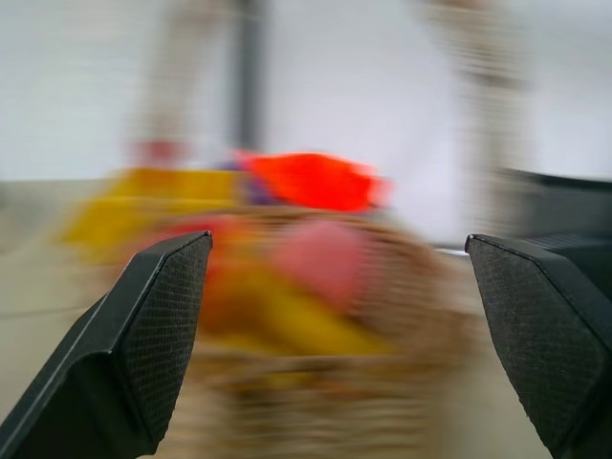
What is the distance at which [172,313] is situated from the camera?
0.076 m

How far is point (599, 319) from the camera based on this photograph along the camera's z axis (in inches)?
2.37

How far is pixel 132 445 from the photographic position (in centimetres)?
6.4

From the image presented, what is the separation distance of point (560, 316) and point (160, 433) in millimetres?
76

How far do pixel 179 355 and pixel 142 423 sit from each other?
0.016 meters

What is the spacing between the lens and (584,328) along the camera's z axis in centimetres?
6.0

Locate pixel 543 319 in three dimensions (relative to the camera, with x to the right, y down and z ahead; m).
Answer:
(0.046, 0.017, 0.070)

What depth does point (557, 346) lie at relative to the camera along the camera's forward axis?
66mm

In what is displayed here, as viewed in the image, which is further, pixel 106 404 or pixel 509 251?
pixel 509 251

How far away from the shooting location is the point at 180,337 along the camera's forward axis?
0.080 metres

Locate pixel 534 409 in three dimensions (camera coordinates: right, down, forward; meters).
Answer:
(0.045, 0.035, 0.072)

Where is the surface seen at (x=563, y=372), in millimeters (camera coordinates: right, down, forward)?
(45, 25, 64)

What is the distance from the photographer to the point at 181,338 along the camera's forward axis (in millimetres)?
80

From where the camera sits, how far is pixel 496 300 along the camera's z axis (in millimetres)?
88

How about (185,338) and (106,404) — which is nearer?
(106,404)

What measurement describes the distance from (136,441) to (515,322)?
0.254 feet

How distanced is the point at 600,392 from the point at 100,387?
7.7 cm

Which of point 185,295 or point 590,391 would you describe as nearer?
point 590,391

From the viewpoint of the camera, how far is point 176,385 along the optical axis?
0.077 m
